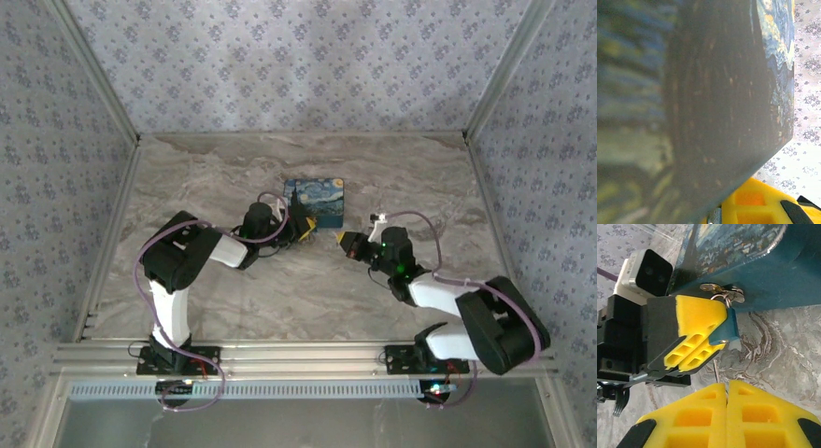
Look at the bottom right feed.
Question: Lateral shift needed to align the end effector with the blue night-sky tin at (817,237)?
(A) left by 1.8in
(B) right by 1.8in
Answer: B

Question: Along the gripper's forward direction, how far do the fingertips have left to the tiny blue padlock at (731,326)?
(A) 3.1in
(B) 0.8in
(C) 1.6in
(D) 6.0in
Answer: A

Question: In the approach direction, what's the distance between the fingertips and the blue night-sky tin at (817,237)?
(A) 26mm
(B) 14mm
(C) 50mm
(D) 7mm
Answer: C

